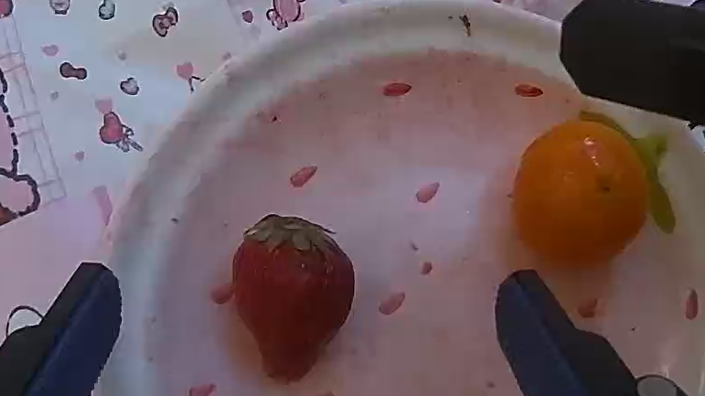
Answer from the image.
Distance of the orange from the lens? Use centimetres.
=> roughly 14.2 cm
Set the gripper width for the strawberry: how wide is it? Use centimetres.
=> roughly 3.2 cm
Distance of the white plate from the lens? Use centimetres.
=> roughly 14.6 cm
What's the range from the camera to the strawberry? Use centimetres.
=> roughly 13.4 cm
